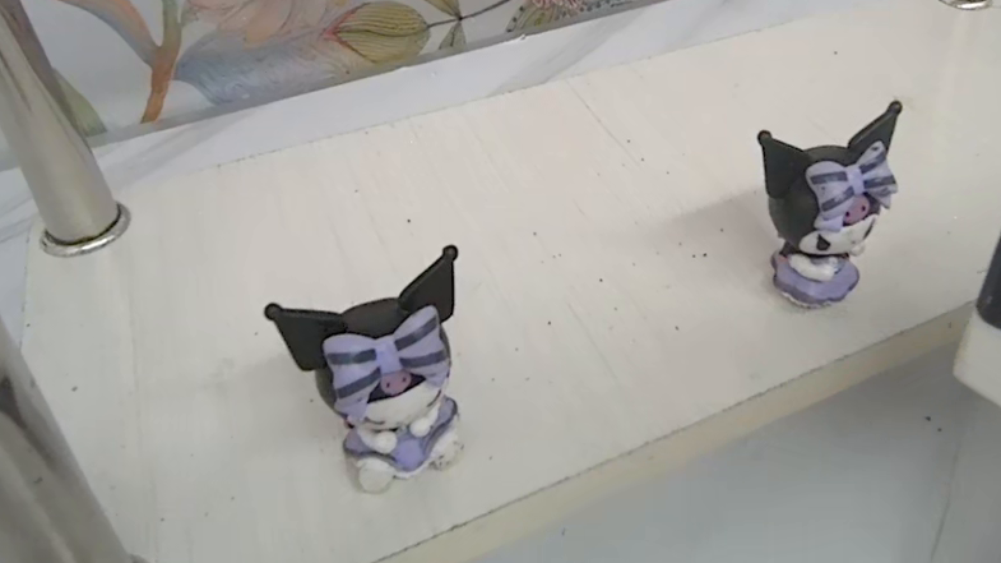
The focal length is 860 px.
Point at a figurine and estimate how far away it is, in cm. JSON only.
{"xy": [379, 352], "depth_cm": 22.1}
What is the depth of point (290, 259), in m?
0.322
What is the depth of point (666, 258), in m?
0.324
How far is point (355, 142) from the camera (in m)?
0.383
